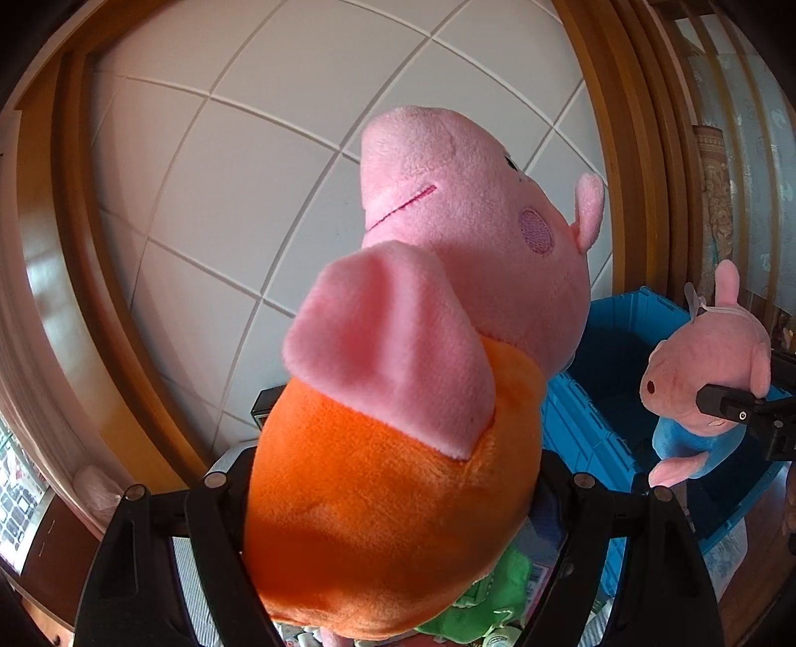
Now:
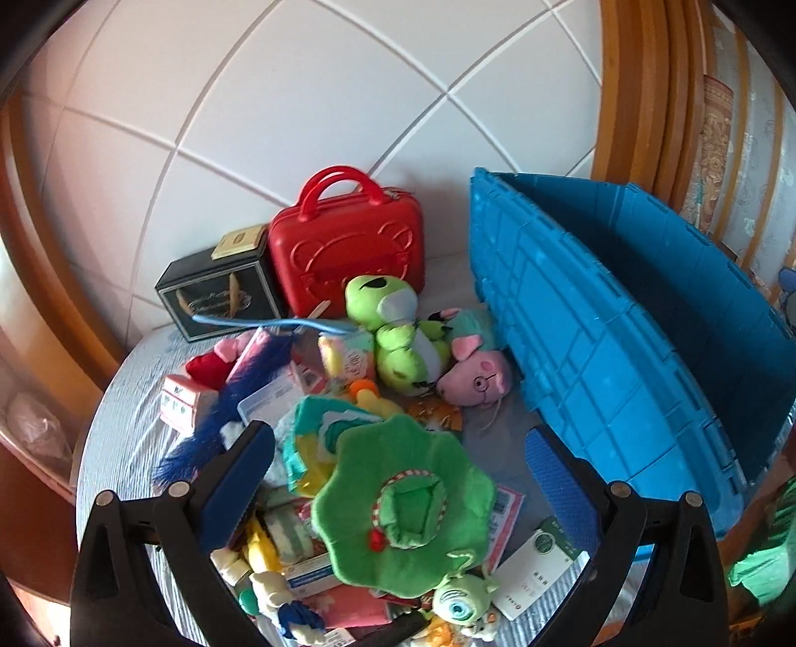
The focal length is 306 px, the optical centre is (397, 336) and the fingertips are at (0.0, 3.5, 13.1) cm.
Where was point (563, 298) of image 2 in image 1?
[570, 431]
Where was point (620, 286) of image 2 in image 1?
[603, 421]
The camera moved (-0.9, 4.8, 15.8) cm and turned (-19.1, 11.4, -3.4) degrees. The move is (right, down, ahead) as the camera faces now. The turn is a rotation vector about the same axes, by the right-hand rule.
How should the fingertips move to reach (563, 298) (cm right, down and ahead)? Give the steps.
Match in image 1: (570, 431)
Lens distortion: too large to triangulate
Estimated depth ≈ 27.6 cm
Right of the camera ≈ 16.8 cm
Down from the camera ≈ -3.8 cm
Offset = (right, down, depth) - fingertips = (16.8, -3.8, 27.6) - (0.0, 3.5, 13.1) = (16.8, -7.3, 14.5) cm
Would the fingertips close on that exact spot? no
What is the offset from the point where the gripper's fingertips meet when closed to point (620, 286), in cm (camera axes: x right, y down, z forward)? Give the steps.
Match in image 1: (603, 421)
Lens distortion: noticeable, but triangulation still works here
Without the rotation = (603, 421) rotated by (19.1, -11.4, 3.4) degrees = (516, 322)
Disparity in x = 516 - 620 = -104 px
Pixels from centre = 516 - 397 = 119 px
Depth = (focal length · move right - pixels from centre · move ahead) / disparity = (306 · (-0.9) - 119 · 15.8) / (-104) = (-275.4 - 1880.2) / (-104) = -2155.6 / (-104) = 20.7 cm
Right of the camera ≈ 19.0 cm
Down from the camera ≈ -4.2 cm
Offset = (right, down, depth) - fingertips = (19.0, -4.2, 20.7) - (0.0, 3.5, 13.1) = (19.0, -7.7, 7.6) cm
Would the fingertips close on that exact spot? no
